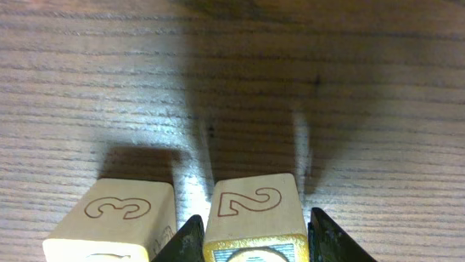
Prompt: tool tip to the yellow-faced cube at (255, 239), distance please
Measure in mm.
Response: 19 millimeters.

